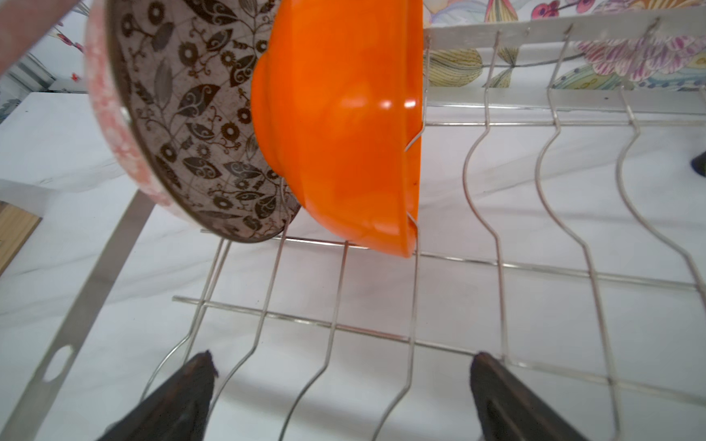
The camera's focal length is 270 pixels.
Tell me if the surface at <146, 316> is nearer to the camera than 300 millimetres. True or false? True
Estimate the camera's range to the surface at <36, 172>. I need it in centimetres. That's 27.5 centimetres.
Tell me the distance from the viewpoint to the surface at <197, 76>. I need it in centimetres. Approximately 13.6 centimetres.
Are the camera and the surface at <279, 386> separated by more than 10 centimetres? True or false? True
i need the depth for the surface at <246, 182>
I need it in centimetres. That's 15.2 centimetres.
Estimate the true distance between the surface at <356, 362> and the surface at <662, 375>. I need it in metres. It comes to 0.147 metres.
